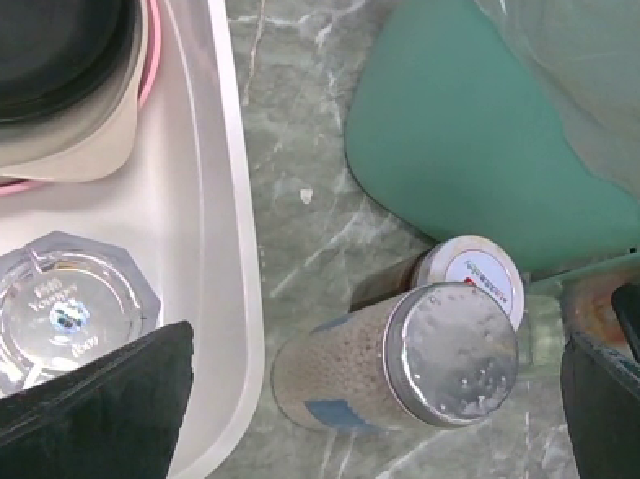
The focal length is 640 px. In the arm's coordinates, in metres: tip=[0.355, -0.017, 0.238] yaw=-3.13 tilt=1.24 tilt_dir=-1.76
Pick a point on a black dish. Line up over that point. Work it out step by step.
Black dish: at (8, 8)
Where the gripper would land: (206, 401)
Gap right in the image ≈ -0.110 m
Gap up in the image ≈ 0.182 m
Image right, in the arm's axes = (cos(yaw), sin(yaw)) = (cos(-3.13), sin(-3.13)) = (-1.000, -0.012)
Image up, in the arm's axes = (-sin(yaw), cos(yaw)) = (0.012, -1.000)
Move = gap right × image right + gap up × image up = -0.110 × (-1.000, -0.012) + 0.182 × (0.012, -1.000) = (0.112, -0.181) m
Target = tip + move = (0.355, -0.017) + (0.112, -0.181) = (0.467, -0.198) m
Distance to move = √(0.112² + (-0.181)²) = 0.213 m
Lined up to begin with (within 0.02 m)? 0.213 ≥ 0.02, so no
